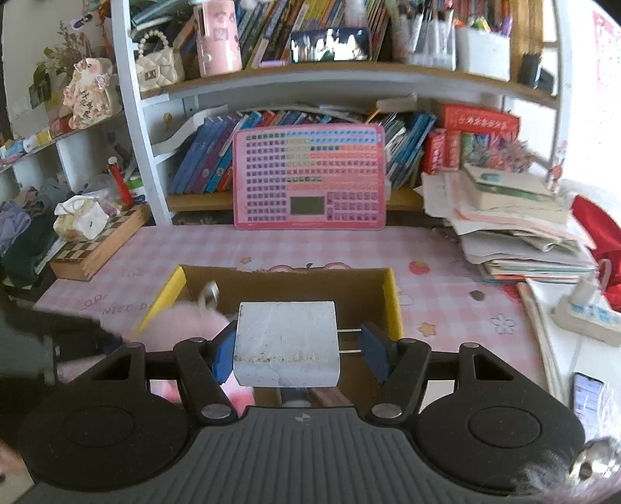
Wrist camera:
Query: Would it be incorrect to say the pink keyboard toy sits farther from the lens than the small white cube at (285,343)?
Result: No
Query: If a gripper is opened to exactly fit the pink keyboard toy and then used on the small white cube at (285,343), would the opening be too wide or too narrow?
Result: Too wide
Query: Sweeping upward from the bottom border of the picture, would the small white cube at (285,343) be reached before the pink keyboard toy?
Result: Yes
Query: If the pink keyboard toy and the small white cube at (285,343) were each laid flat in a case, which would need the shorter case, the small white cube at (285,343) or the pink keyboard toy?
Result: The small white cube
Query: Is a leftward sweep from the image centre the one that risks meeting the chessboard box at (78,259)?
Result: Yes
